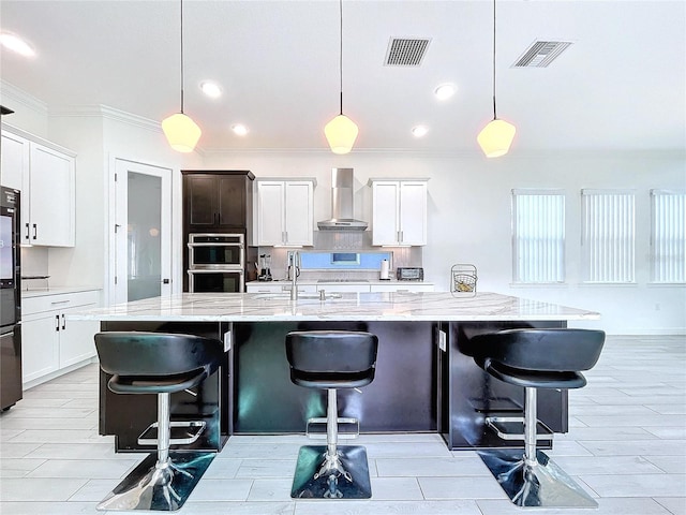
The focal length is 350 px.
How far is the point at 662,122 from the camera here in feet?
14.9

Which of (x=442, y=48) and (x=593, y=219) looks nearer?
(x=442, y=48)

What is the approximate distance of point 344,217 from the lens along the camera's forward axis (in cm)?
539

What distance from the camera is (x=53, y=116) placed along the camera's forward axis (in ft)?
13.5

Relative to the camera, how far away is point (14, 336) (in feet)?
9.28

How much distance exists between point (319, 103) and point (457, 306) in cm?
279

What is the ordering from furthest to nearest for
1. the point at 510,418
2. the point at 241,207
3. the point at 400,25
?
1. the point at 241,207
2. the point at 400,25
3. the point at 510,418

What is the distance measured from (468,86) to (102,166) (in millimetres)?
4160

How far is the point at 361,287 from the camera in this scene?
16.4ft

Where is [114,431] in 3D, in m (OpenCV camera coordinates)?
(-1.43, 1.09, 2.21)

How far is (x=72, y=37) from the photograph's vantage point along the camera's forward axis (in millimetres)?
2803

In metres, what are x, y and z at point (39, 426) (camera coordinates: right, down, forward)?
(-2.20, 1.22, 2.56)

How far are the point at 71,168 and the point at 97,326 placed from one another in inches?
71.8

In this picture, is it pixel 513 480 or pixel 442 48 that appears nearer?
pixel 513 480

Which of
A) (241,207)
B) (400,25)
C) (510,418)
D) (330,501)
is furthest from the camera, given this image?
(241,207)

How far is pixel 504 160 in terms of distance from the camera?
566cm

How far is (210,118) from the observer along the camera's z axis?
4344 mm

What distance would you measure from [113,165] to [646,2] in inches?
204

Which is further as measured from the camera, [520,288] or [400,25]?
[520,288]

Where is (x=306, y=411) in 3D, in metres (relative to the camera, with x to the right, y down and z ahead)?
(-0.25, 1.04, 2.39)

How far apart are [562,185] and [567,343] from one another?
16.3 feet

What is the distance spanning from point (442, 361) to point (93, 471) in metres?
2.17

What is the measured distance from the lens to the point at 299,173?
5.64m
